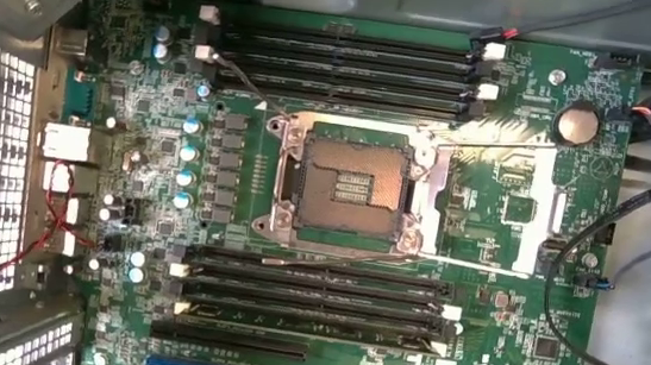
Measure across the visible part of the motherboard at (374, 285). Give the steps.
True size ≈ 26.3 cm
Edges: (73, 253), (542, 304)
Size in pixels = sqrt((542 - 73)^2 + (304 - 253)^2) = 472 px
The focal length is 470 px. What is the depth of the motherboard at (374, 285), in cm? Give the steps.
Distance = focal length * true size / size in pixels = 470 * 26.3 / 472 = 26.2 cm
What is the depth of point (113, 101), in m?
0.27
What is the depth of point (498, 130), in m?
0.25
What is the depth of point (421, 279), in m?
0.26
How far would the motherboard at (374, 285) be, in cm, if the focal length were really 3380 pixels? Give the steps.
Distance = focal length * true size / size in pixels = 3380 * 26.3 / 472 = 188.3 cm
